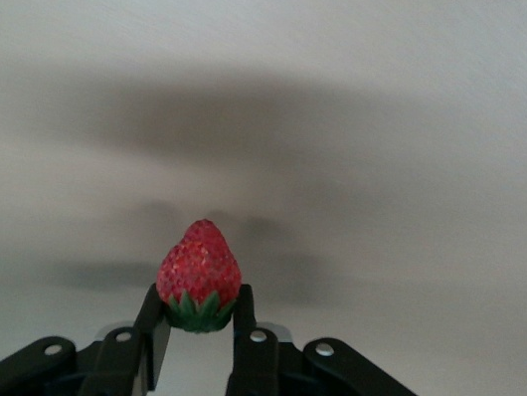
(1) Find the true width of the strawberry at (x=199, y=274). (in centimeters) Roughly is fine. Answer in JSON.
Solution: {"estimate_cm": 3}
